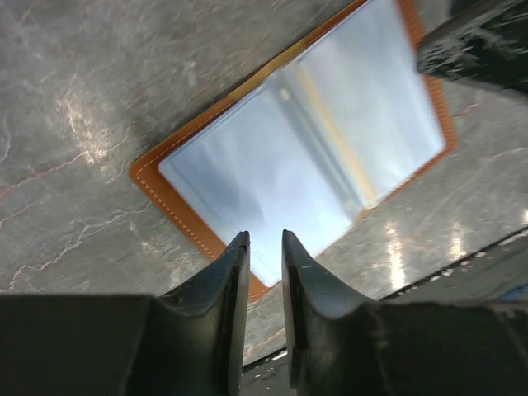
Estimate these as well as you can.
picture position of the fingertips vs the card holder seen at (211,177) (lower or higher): Lower.
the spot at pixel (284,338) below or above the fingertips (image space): Below.
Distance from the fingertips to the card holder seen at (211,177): 3.9 centimeters.
